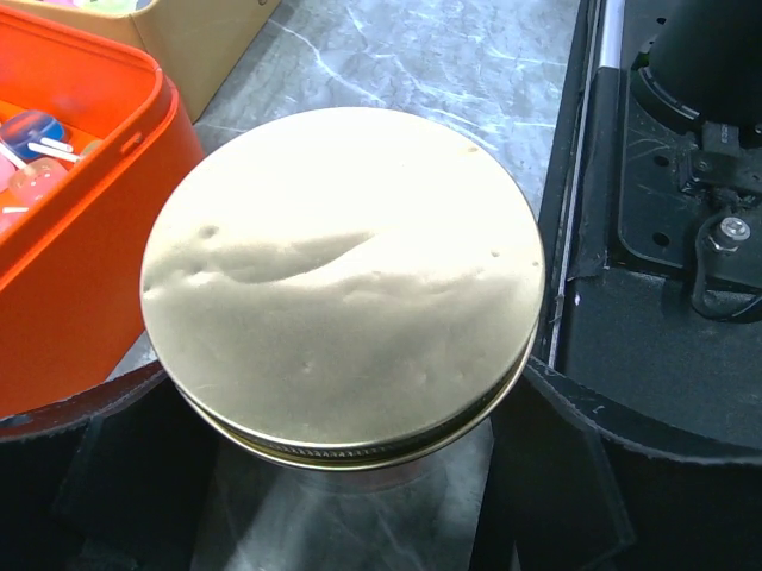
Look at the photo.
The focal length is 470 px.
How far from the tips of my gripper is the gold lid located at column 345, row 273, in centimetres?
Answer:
6.5 cm
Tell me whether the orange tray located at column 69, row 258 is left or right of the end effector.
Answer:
left
